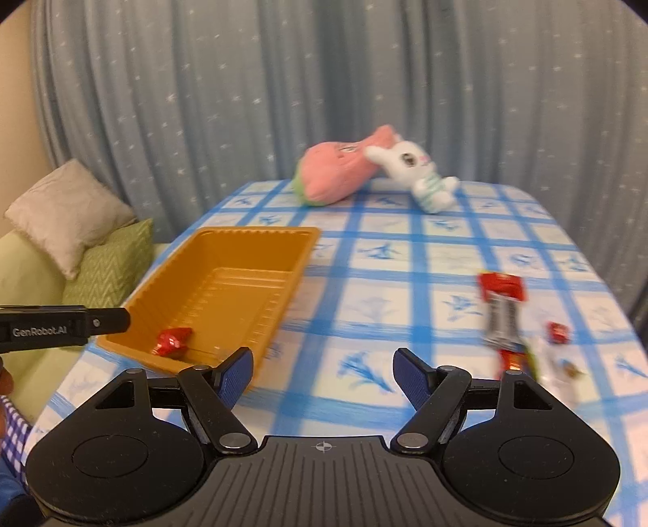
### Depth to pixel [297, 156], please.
Roughly 82.6cm

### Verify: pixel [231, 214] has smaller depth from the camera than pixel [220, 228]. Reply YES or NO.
NO

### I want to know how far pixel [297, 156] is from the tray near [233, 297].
Roughly 56.0cm

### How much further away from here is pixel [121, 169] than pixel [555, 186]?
Roughly 25.6cm

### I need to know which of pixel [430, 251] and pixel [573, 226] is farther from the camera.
Pixel [573, 226]

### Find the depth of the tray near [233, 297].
Roughly 42.1cm

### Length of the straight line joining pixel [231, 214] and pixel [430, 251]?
Roughly 44.0cm

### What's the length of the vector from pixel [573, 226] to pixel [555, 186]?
Roughly 18.4cm

